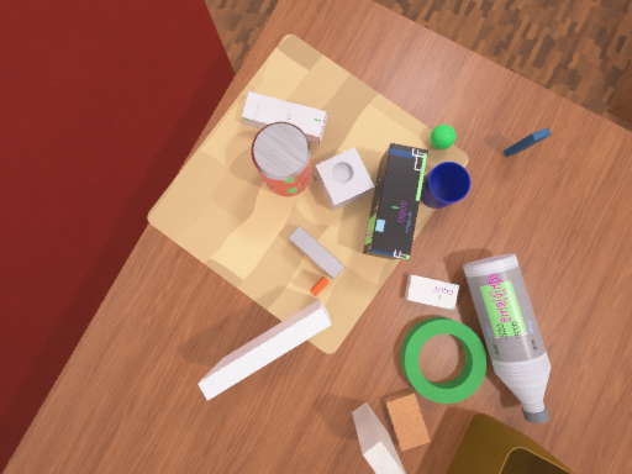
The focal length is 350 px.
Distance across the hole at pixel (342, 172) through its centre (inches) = 1.2
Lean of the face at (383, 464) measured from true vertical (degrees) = 90
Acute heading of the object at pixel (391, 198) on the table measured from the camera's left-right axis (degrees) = 79
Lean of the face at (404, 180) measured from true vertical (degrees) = 90
